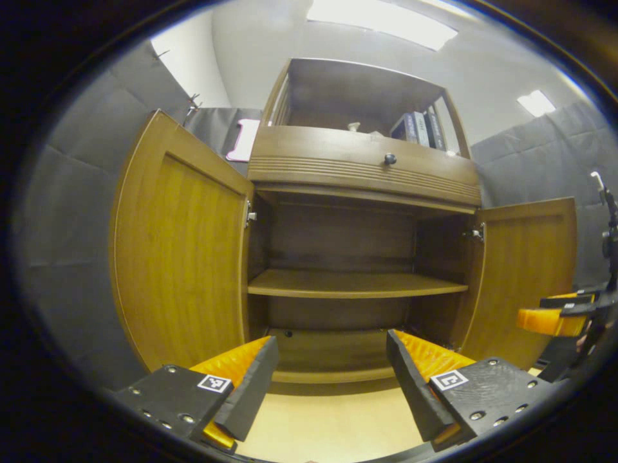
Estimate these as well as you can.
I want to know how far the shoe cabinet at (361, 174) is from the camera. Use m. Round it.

0.41 meters

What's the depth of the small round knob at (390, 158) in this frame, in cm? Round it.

41 centimeters

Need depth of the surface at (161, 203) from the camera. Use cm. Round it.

17 centimeters

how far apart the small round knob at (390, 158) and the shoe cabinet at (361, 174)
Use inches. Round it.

3 inches

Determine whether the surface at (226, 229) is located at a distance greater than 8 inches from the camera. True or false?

True

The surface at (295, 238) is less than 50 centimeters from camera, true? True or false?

False

